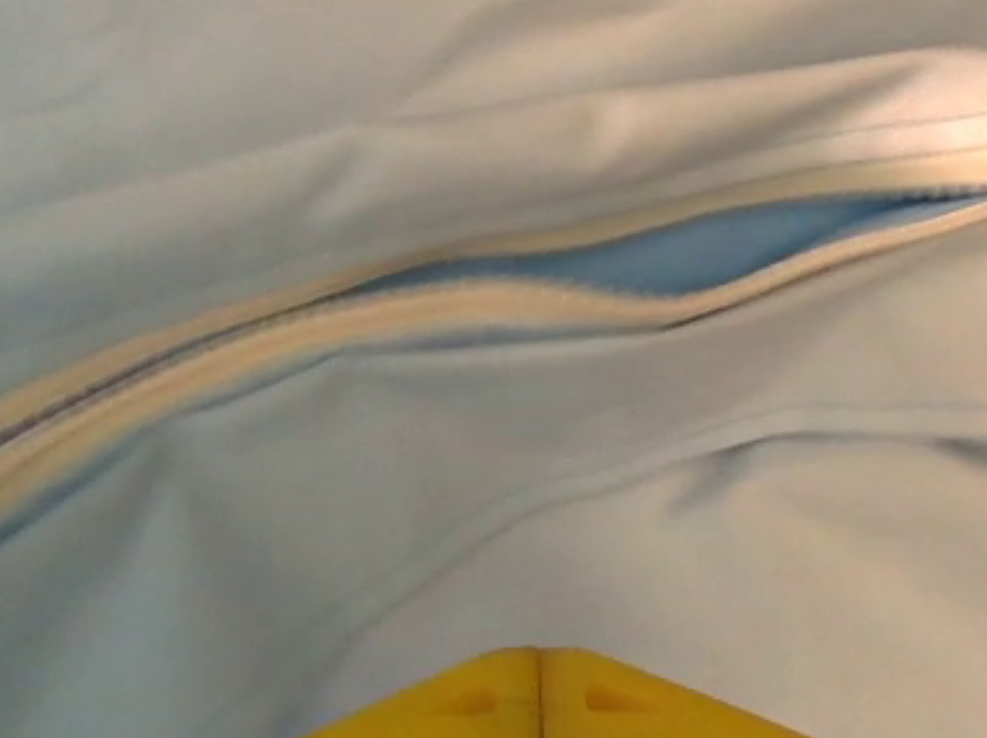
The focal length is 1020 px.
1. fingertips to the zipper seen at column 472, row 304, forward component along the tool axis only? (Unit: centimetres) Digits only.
10.8
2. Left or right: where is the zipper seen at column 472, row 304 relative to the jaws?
left
